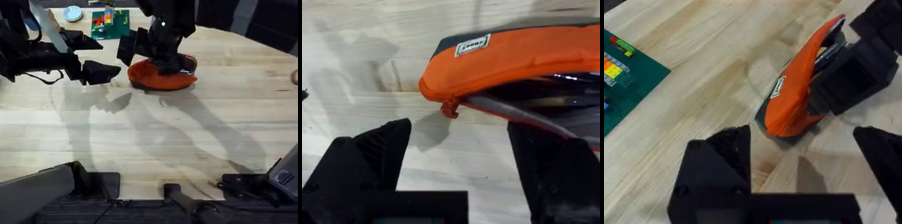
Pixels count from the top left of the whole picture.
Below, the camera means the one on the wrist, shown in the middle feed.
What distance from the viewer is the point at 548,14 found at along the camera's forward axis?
227 mm

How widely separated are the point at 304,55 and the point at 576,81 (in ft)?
1.270

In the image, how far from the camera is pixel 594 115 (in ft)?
0.686

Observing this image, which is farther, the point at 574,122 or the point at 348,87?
the point at 348,87

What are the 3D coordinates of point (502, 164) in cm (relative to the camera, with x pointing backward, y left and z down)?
(-32.5, -7.4, 7.5)

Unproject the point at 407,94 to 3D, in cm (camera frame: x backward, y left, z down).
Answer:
(-32.9, 6.2, -2.5)

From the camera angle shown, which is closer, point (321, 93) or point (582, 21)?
point (582, 21)

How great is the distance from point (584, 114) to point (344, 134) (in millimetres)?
380

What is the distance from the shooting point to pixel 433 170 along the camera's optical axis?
0.377 m

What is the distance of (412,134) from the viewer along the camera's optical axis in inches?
14.13

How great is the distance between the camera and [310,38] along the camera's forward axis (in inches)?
13.62

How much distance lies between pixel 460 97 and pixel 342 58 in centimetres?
23.5

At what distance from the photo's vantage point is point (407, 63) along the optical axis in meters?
0.308

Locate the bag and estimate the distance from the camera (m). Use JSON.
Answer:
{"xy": [536, 53], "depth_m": 0.168}

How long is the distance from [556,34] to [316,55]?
34.5 cm

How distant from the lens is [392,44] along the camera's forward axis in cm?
30.3

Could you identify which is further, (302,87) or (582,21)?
(302,87)

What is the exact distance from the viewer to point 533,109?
0.239 m
